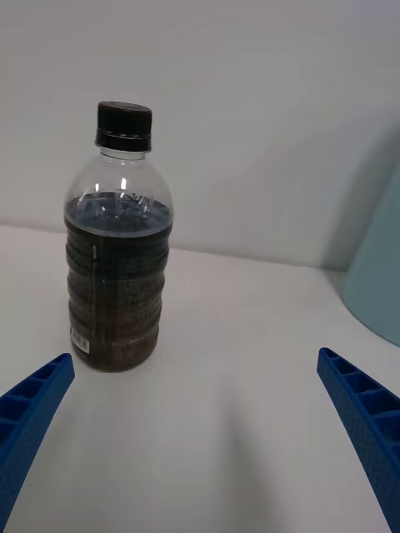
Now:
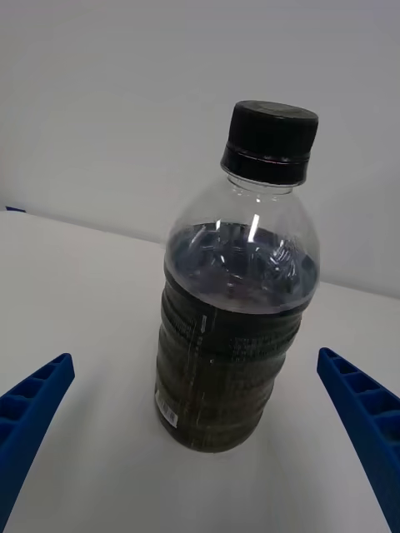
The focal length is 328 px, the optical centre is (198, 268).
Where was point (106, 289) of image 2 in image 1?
[22, 270]
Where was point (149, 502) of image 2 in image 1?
[72, 407]
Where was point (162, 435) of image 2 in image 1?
[80, 366]
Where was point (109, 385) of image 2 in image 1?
[32, 338]
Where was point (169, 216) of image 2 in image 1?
hidden
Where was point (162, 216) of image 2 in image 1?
hidden
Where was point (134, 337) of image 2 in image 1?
[52, 304]
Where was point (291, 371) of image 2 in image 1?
[185, 316]
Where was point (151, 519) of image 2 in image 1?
[74, 416]
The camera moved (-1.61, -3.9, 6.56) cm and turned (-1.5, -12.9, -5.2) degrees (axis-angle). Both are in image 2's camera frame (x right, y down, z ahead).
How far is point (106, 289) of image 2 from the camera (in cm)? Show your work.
Same point in image 1: (22, 270)
Lens distortion: small
With the camera's turn undone = (22, 270) rotated by (1.5, 12.9, 5.2) degrees = (109, 250)
Disparity in y = 250 - 289 = -39 px
Pixels from centre = 250 - 268 = -18 px
Depth = (focal length * move down - pixels from centre * move ahead) / disparity = (328 * (-3.9) - (-18) * 6.56) / (-39) = (-1279.2 - (-118.08)) / (-39) = -1161.12 / (-39) = 29.8 cm
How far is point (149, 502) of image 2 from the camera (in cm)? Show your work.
Same point in image 1: (72, 407)
Lens distortion: small
With the camera's turn undone = (72, 407) rotated by (1.5, 12.9, 5.2) degrees = (141, 381)
Disparity in y = 381 - 502 = -121 px
Pixels from centre = 381 - 268 = 113 px
Depth = (focal length * move down - pixels from centre * move ahead) / disparity = (328 * (-3.9) - 113 * 6.56) / (-121) = (-1279.2 - 741.28) / (-121) = -2020.48 / (-121) = 16.7 cm
